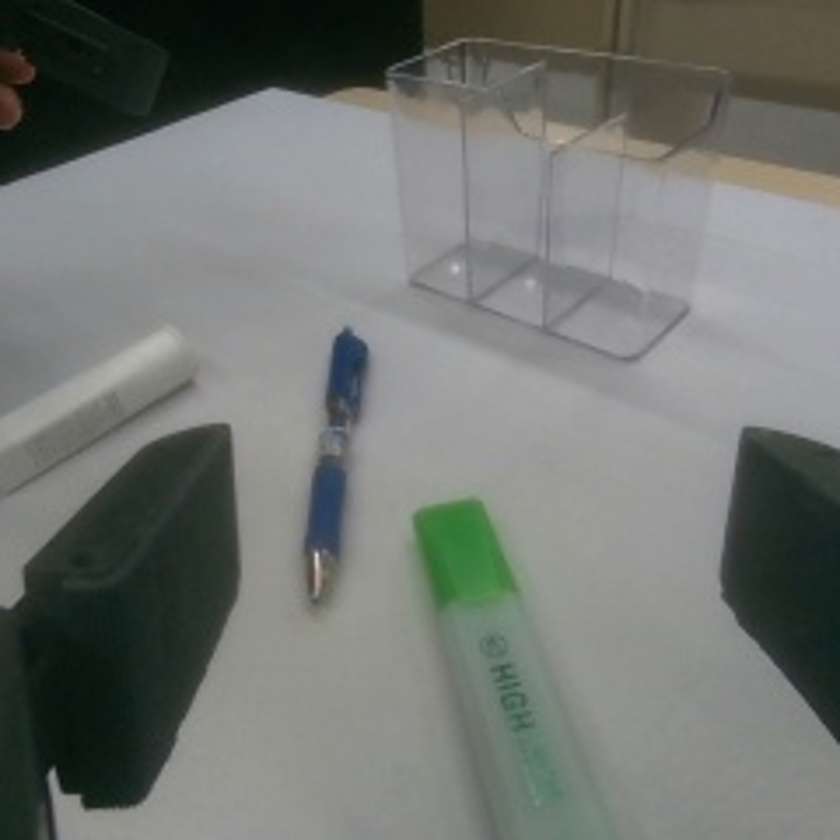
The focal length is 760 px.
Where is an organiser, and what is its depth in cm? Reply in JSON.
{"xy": [575, 208], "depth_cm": 28.9}
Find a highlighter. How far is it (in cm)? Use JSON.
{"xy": [533, 771], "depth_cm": 17.3}
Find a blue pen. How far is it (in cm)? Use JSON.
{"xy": [348, 351], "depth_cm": 31.9}
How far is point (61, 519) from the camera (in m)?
0.27
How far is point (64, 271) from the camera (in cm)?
41.8
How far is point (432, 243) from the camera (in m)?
0.35
